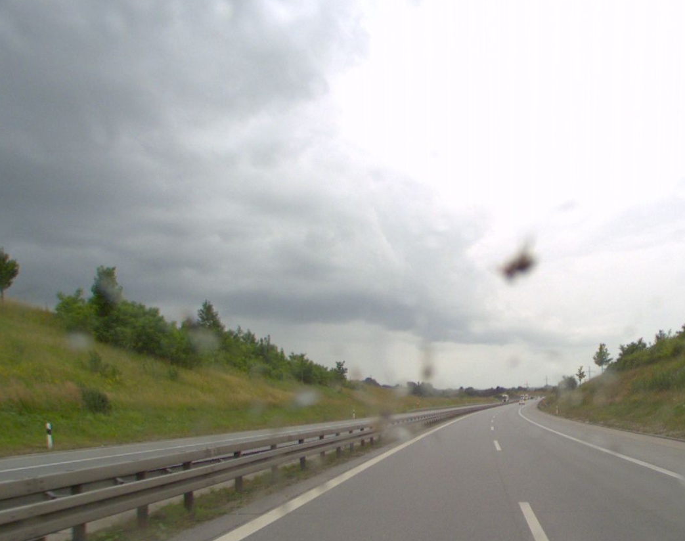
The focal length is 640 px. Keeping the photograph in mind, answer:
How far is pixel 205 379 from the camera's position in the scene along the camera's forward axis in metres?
64.0

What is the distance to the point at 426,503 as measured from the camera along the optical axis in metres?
9.38

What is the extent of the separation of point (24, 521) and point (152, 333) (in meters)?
62.3

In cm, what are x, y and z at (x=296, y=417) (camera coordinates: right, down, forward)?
(-438, 1491, 6626)

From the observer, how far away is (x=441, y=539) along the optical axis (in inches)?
261

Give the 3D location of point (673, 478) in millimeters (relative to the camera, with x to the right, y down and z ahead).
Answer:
(6664, 4027, 11370)

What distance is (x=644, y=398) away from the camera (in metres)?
44.3

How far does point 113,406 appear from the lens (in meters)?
41.1

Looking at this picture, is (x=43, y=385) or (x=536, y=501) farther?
(x=43, y=385)

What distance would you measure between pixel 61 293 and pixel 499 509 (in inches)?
2623

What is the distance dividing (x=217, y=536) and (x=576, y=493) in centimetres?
585

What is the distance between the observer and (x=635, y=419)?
123ft

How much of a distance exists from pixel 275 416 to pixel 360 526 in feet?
183

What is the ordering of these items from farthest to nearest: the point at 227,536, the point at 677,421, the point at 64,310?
the point at 64,310 → the point at 677,421 → the point at 227,536

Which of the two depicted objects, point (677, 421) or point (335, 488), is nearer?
point (335, 488)

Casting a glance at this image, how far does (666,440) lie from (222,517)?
21.0 m

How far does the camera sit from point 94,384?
45.4 meters

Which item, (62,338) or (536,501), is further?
(62,338)

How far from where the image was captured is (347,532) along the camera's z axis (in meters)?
7.41

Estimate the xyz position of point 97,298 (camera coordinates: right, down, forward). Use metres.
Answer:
(-21.42, 3.10, 64.96)

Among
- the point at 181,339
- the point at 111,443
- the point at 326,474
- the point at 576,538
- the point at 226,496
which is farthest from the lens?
the point at 181,339

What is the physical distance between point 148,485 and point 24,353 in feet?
136

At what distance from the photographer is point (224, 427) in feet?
158
